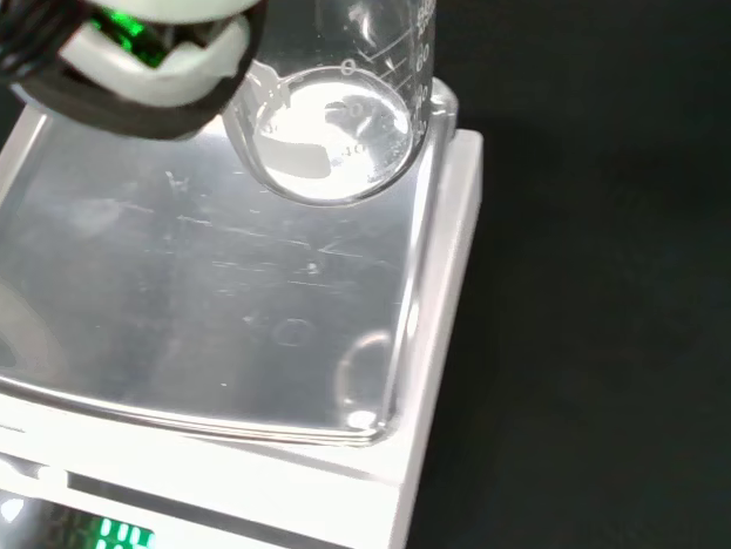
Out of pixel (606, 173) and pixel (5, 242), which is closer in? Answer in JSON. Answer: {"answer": "pixel (5, 242)"}
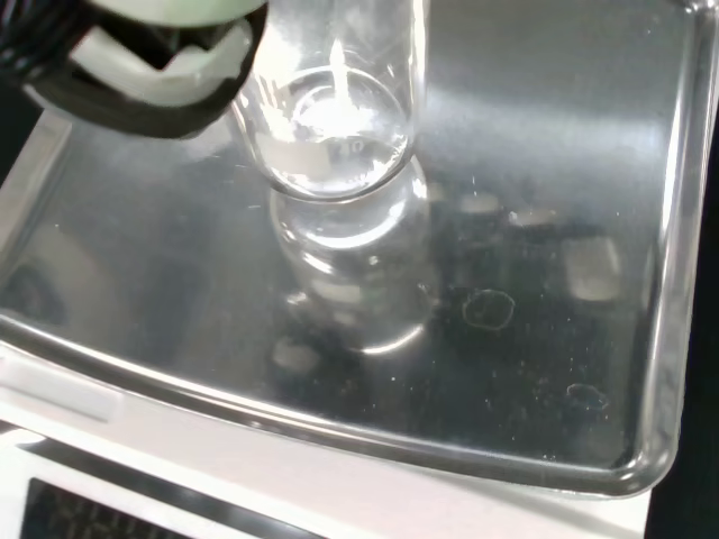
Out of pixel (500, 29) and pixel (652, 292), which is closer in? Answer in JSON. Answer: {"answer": "pixel (652, 292)"}
